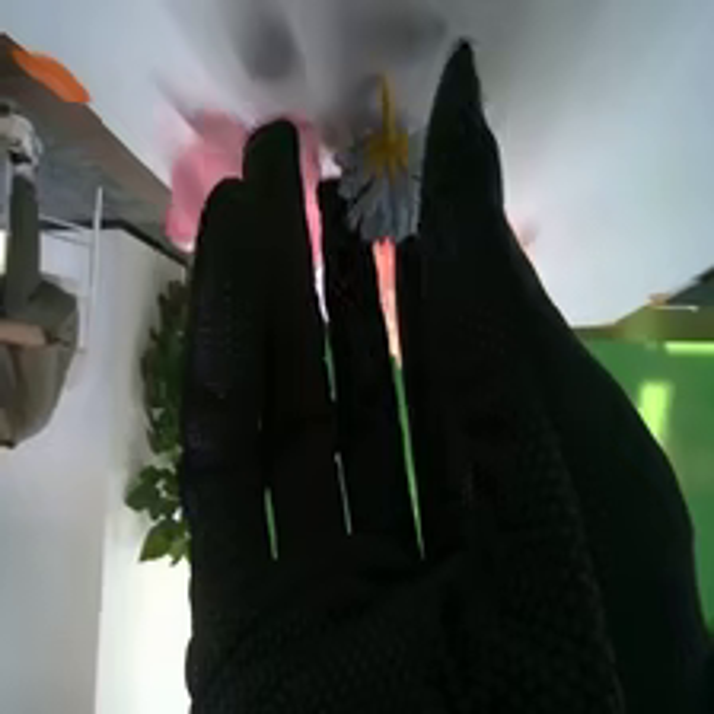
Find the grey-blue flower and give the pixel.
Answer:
(380, 199)

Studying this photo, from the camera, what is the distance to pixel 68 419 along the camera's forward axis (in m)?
2.433

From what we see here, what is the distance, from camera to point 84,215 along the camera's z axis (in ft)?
7.752

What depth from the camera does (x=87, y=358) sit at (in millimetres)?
2451

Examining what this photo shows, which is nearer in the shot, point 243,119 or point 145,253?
point 243,119

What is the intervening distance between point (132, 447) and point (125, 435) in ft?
0.242

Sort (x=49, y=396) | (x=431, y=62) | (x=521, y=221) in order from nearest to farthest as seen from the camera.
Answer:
1. (x=431, y=62)
2. (x=521, y=221)
3. (x=49, y=396)

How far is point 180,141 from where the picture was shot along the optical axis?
0.145 metres

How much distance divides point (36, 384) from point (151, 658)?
1463mm

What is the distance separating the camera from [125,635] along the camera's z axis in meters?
2.535

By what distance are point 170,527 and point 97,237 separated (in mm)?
1275

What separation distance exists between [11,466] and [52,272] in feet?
2.758

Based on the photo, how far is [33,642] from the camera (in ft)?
7.734

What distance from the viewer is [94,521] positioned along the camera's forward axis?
7.885 feet

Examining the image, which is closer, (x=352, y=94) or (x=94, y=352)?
(x=352, y=94)

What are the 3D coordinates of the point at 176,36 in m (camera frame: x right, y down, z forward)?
(-0.056, -0.055, 0.109)

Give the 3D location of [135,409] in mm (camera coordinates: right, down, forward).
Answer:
(-1616, 222, 2571)

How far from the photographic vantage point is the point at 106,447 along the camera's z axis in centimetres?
243.0
